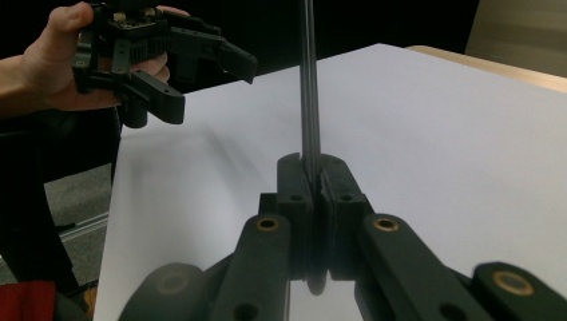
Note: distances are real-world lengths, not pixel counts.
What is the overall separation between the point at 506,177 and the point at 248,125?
0.270 meters

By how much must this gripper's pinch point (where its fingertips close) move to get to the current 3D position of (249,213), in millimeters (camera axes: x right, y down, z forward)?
(-37, 38, 129)

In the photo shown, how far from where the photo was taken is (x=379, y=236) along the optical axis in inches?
2.56

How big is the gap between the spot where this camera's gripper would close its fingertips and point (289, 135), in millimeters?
225

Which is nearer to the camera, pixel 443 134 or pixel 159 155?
pixel 443 134

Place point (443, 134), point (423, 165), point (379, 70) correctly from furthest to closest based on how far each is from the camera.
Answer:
1. point (379, 70)
2. point (443, 134)
3. point (423, 165)

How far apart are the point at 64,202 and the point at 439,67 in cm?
168.0

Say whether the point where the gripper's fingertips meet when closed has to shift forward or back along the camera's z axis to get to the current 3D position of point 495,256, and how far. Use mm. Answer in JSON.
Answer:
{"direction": "forward", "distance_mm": 68}

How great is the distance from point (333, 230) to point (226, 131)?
305 mm

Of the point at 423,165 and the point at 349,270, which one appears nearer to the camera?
the point at 349,270

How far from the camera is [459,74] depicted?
0.409 metres

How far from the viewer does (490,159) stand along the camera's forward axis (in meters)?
0.254

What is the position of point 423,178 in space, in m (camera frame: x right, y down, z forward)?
(0.120, 0.016, 0.247)

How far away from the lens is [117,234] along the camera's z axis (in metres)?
0.241

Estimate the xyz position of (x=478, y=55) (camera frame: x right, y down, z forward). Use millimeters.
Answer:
(965, -515, 1424)

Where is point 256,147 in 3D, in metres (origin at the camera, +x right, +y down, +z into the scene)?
(-0.030, -0.013, 0.323)

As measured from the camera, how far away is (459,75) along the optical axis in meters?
0.407

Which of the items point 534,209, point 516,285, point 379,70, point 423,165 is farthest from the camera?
point 379,70

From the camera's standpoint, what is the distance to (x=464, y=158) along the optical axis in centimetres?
26.1

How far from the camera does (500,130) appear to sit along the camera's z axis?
0.287 meters

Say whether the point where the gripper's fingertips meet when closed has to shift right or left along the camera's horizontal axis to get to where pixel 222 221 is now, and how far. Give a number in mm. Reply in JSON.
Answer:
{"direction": "left", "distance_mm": 58}

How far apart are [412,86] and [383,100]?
60 mm

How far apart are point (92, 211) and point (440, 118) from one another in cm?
149.7

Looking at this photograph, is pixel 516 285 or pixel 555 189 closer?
pixel 516 285

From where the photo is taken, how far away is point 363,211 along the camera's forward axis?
0.074 meters

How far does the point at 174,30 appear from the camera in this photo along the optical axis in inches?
10.07

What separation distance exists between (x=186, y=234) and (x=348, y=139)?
0.610 feet
